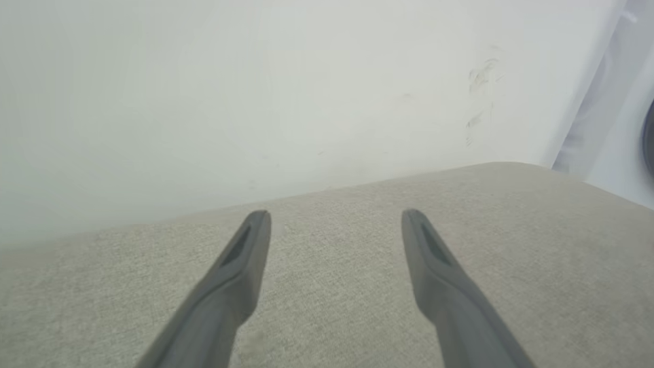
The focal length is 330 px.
What's the camera depth reading for point (205, 7)? Round it.
Point (205, 7) sits about 14 inches away.

Estimate the distance that separates point (111, 119) and point (205, 7). Round it.
Looks like 6 inches.

Is the camera closer to point (615, 151) than to point (413, 326)? True or false?
False

From where this photo was taken, how far away is point (305, 60)? Round it.
It's 18 inches away.

what is distance of point (587, 328) to the camera
Round it.
Maybe 7 inches.

the depth at point (286, 282)? Round it.
Looks like 8 inches.

How far back from the lens is point (111, 119)? Round it.
Approximately 14 inches.

